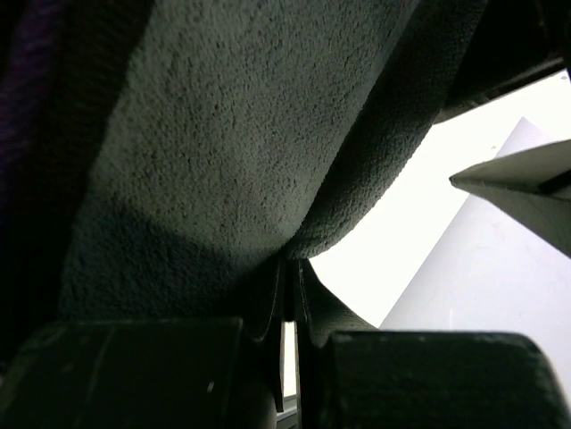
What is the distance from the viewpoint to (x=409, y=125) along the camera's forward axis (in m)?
0.115

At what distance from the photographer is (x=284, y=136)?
0.086 m

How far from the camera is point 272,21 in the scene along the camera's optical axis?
0.061 m

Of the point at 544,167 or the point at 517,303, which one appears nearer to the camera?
the point at 544,167

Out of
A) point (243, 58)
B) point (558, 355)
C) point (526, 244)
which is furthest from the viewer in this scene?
point (526, 244)

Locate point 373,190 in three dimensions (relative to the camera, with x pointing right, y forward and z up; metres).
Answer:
(0.029, 0.126, 0.010)

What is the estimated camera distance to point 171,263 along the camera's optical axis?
76mm

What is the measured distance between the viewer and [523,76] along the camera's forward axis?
87 mm

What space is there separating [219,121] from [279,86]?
17 mm

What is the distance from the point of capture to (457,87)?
10.8 cm

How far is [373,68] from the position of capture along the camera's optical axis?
9.5cm

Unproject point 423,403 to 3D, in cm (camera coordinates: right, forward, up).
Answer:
(1.1, 3.0, -1.6)

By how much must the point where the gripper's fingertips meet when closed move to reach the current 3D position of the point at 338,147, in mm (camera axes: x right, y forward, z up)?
(16, -37, 41)

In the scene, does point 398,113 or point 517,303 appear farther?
point 517,303

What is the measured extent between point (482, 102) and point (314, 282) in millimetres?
74

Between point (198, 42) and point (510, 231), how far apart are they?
2.357 feet

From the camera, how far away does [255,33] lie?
0.197 ft

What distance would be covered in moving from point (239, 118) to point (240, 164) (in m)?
0.012

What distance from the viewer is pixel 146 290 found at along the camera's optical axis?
0.240 feet

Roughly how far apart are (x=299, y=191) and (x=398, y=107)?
0.138 ft

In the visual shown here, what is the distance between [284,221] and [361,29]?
6.0 centimetres

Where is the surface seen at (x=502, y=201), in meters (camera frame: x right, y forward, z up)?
(0.065, 0.108, 0.006)

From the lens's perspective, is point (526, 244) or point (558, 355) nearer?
point (558, 355)

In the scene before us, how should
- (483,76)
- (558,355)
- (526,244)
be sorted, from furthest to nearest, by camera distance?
(526,244) → (558,355) → (483,76)

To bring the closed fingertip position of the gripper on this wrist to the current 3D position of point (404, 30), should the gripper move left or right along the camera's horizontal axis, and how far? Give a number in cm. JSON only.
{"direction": "right", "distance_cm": 3.2}

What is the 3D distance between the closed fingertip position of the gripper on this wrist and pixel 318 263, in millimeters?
75

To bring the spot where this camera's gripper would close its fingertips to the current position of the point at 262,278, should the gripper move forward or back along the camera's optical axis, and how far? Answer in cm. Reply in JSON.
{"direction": "back", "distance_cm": 3.6}
